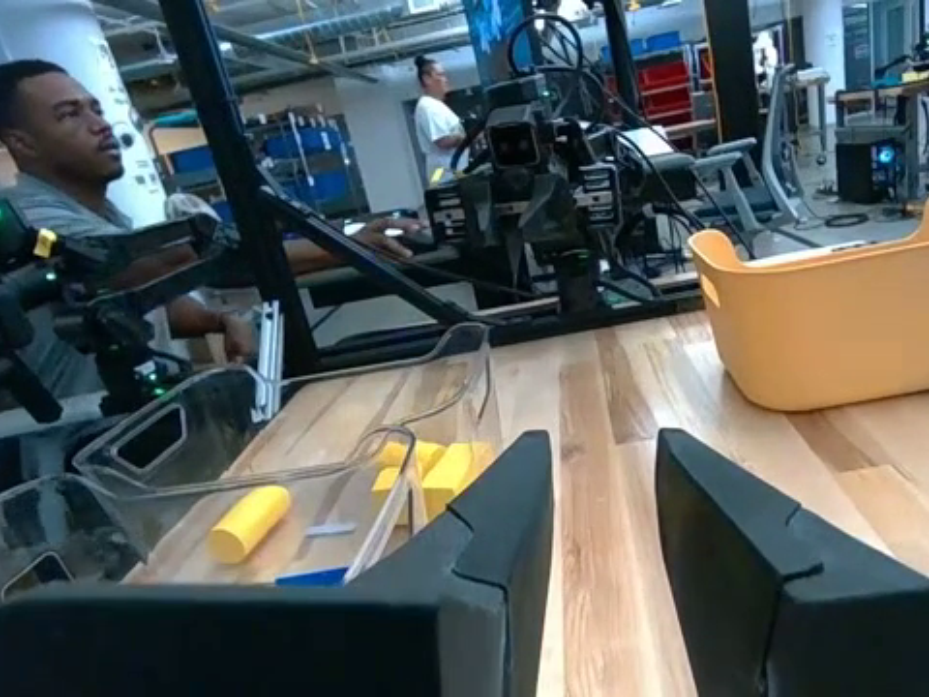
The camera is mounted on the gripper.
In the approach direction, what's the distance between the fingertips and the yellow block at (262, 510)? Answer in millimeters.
about 284 mm
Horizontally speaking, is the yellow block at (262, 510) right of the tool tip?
no
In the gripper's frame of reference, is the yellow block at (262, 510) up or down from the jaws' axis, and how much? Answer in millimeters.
down 209 mm
